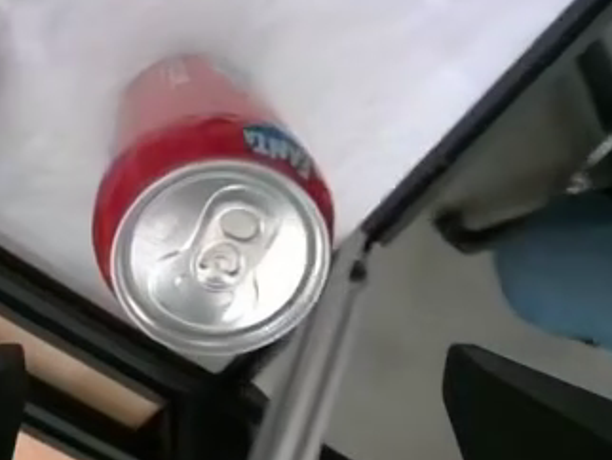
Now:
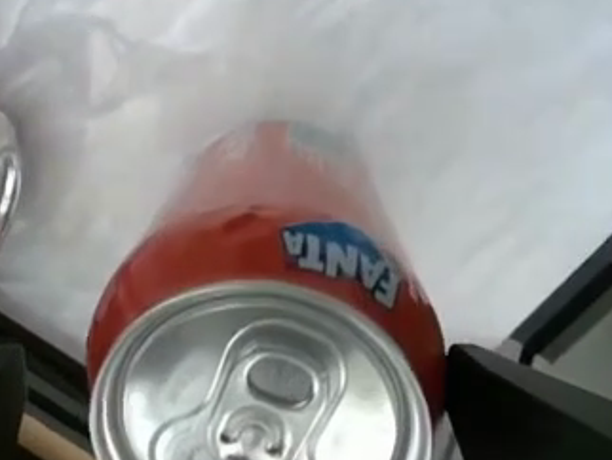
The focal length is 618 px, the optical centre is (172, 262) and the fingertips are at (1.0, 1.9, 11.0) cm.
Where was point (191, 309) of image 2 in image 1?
[183, 179]
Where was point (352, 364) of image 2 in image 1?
[284, 212]
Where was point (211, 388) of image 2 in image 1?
[194, 233]
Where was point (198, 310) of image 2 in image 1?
[187, 181]
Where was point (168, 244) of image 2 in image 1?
[164, 136]
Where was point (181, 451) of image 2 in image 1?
[169, 279]
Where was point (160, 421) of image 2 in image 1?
[153, 252]
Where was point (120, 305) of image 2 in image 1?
[130, 179]
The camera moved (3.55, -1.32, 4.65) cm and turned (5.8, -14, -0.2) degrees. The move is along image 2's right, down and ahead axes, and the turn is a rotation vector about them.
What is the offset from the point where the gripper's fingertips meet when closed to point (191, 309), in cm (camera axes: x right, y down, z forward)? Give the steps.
Match in image 1: (183, 179)
Lens distortion: small
Without the rotation = (183, 179) rotated by (-5.8, 14, 0.2) degrees = (337, 241)
Parallax in x = 337 - 191 = 146 px
Pixels from centre = 337 - 172 = 165 px
Depth = (focal length * move right - pixels from centre * move ahead) / parallax = (618 * 3.55 - 165 * 4.65) / 146 = (2193.9 - 767.25) / 146 = 1426.65 / 146 = 9.8 cm
Right of the camera = (x - centre x) * depth / focal length = (191 - 172) * 9.8 / 618 = 0.3 cm
Down from the camera = (y - centre y) * depth / focal length = (309 - 262) * 9.8 / 618 = 0.7 cm
From the fingertips = (right, down, depth) - fingertips = (0.3, 0.7, 9.8) - (1.0, 1.9, 11.0) = (-0.7, -1.2, -1.2) cm
If I closed now, would that point be between the fingertips? maybe
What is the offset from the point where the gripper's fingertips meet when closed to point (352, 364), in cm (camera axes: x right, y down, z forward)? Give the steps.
Match in image 1: (284, 212)
Lens distortion: small
Without the rotation = (284, 212) rotated by (-5.8, 14, 0.2) degrees = (450, 274)
Parallax in x = 450 - 352 = 98 px
Pixels from centre = 450 - 172 = 278 px
Depth = (focal length * move right - pixels from centre * move ahead) / parallax = (618 * 3.55 - 278 * 4.65) / 98 = (2193.9 - 1292.7) / 98 = 901.2 / 98 = 9.2 cm
Right of the camera = (x - centre x) * depth / focal length = (352 - 172) * 9.2 / 618 = 2.7 cm
Down from the camera = (y - centre y) * depth / focal length = (364 - 262) * 9.2 / 618 = 1.5 cm
From the fingertips = (right, down, depth) - fingertips = (2.7, 1.5, 9.2) - (1.0, 1.9, 11.0) = (1.7, -0.4, -1.8) cm
If I closed now, would that point be between the fingertips? yes
